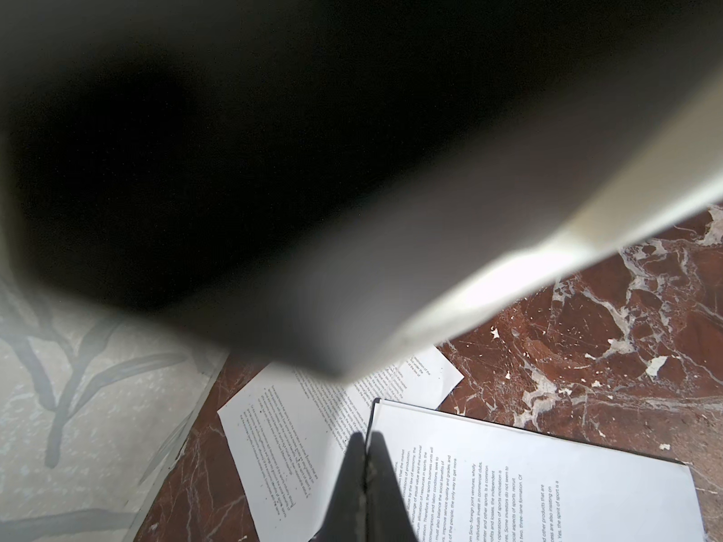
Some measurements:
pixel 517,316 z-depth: 39 cm
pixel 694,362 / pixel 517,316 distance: 17 cm
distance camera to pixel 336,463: 37 cm
